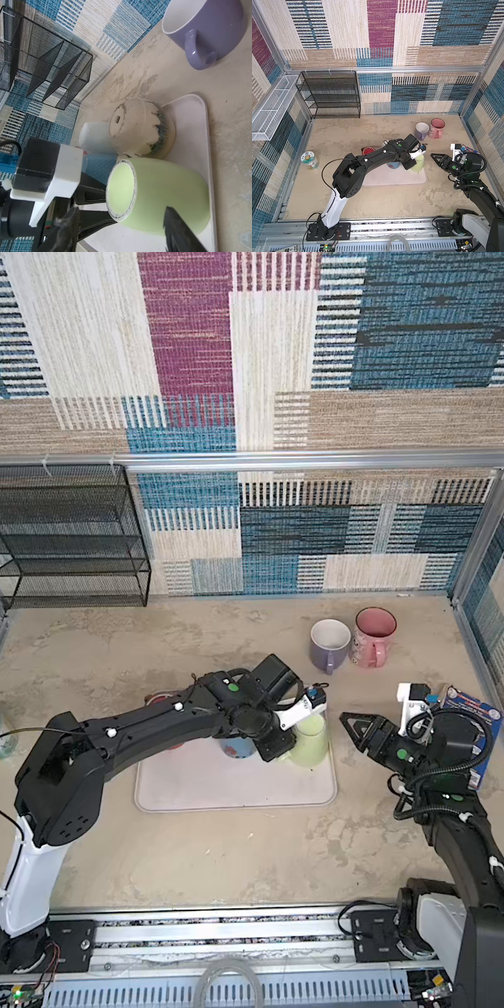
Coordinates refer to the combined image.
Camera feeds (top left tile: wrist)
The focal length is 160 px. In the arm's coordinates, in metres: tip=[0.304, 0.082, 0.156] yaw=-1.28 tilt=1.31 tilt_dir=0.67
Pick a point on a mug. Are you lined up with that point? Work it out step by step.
Mug: at (162, 196)
Where the gripper would land, going straight down: (240, 234)
Error right in the image ≈ -0.030 m
Error up in the image ≈ 0.029 m
Image right, in the arm's axes = (cos(yaw), sin(yaw)) = (cos(-1.28), sin(-1.28)) = (0.287, -0.958)
Image up, in the arm's axes = (-sin(yaw), cos(yaw)) = (0.958, 0.287)
Move = error right × image right + error up × image up = -0.030 × (0.287, -0.958) + 0.029 × (0.958, 0.287) = (0.019, 0.037) m
New position = tip + move = (0.304, 0.082) + (0.019, 0.037) = (0.323, 0.119) m
Distance to move = √(0.019² + 0.037²) = 0.042 m
Lined up (within 0.02 m)? 0.042 ≥ 0.02, so no
